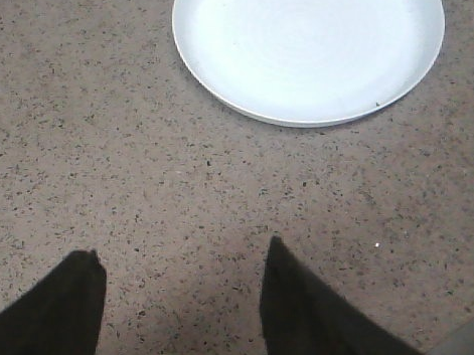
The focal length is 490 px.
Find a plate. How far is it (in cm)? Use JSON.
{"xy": [305, 40], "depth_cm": 35.4}
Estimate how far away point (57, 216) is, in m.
0.313
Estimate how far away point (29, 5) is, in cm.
40.0
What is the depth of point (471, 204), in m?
0.294
